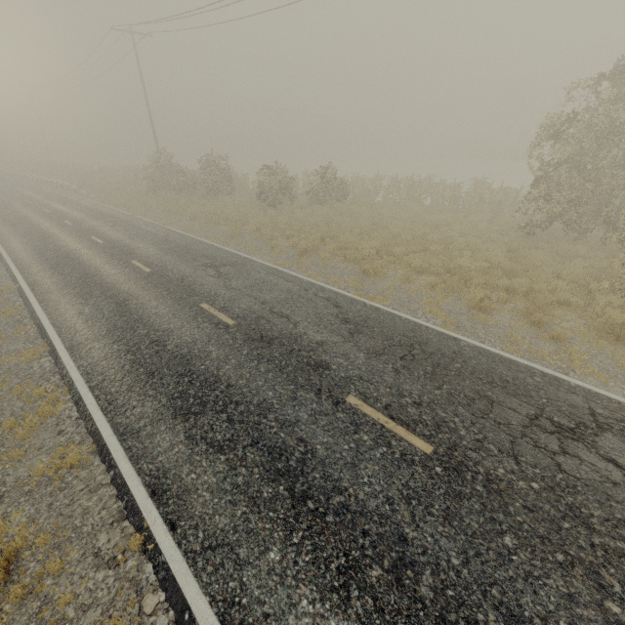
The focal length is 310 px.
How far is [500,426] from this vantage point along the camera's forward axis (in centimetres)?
551

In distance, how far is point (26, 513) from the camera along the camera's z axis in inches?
190

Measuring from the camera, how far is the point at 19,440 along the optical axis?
600 cm

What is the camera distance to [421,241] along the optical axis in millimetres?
13891

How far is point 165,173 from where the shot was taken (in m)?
27.9

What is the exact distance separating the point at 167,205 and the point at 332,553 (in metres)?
23.5

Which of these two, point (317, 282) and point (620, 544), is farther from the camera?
point (317, 282)

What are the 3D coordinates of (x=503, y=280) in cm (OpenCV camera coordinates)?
(619, -103, 1013)

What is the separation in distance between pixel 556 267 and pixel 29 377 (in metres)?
16.4

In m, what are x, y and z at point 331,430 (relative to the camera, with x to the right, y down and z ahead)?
(0.34, 2.10, 5.57)

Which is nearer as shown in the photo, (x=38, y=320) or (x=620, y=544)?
(x=620, y=544)

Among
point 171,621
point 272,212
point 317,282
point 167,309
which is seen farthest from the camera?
point 272,212

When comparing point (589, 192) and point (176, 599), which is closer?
point (176, 599)

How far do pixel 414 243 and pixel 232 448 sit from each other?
11783 mm

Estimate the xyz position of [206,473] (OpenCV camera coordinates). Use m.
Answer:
(-1.71, 2.59, 5.05)

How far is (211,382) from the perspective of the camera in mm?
6789

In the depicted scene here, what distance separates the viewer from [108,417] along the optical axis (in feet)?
20.3

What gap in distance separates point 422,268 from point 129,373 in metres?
10.0

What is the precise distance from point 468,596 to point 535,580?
0.84 meters

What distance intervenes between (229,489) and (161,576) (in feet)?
4.04

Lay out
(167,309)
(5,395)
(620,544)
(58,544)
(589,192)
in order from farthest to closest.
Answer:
1. (589,192)
2. (167,309)
3. (5,395)
4. (58,544)
5. (620,544)

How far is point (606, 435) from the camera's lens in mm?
5320
